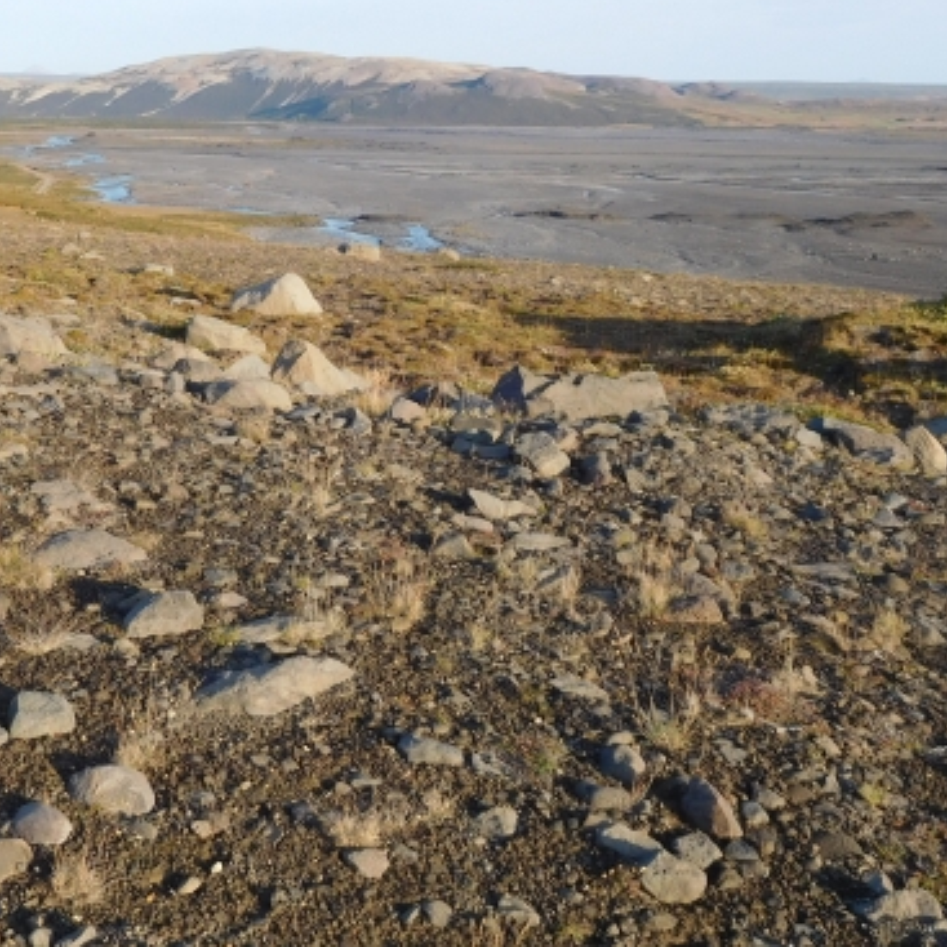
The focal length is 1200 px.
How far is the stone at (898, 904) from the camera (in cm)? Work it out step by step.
Opposite edges: (862, 911), (943, 910)
True size: about 36.4 cm
Size in pixels = sqrt((943 - 862)^2 + (911 - 910)^2) = 81 px
Depth = focal length * true size / size in pixels = 1200 * 36.4 / 81 = 539.3 cm
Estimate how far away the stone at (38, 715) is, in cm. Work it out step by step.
Opposite edges: (9, 715), (76, 715)
True size: about 35.5 cm
Size in pixels = 76 - 9 = 67 px
Depth = focal length * true size / size in pixels = 1200 * 35.5 / 67 = 635.8 cm
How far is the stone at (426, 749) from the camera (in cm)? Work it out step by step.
Opposite edges: (398, 742), (463, 764)
True size: about 37.1 cm
Size in pixels = sqrt((463 - 398)^2 + (764 - 742)^2) = 69 px
Depth = focal length * true size / size in pixels = 1200 * 37.1 / 69 = 645.2 cm
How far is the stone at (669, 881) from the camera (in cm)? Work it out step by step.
Opposite edges: (638, 877), (707, 877)
True size: about 31.2 cm
Size in pixels = 707 - 638 = 69 px
Depth = focal length * true size / size in pixels = 1200 * 31.2 / 69 = 542.6 cm
